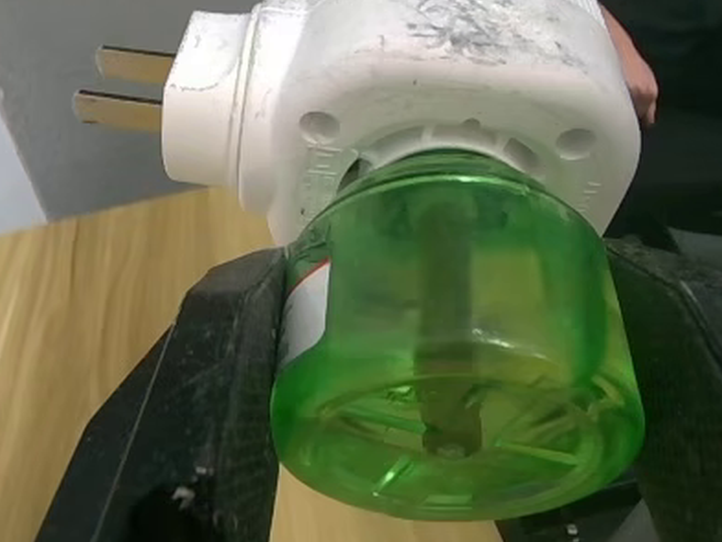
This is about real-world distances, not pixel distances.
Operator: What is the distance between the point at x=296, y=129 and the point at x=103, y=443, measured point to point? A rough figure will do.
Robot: approx 2 inches
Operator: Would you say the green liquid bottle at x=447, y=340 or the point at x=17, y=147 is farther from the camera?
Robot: The point at x=17, y=147 lies farther out.
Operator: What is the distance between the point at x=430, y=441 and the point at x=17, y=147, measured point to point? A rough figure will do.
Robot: Estimated: 28 inches.
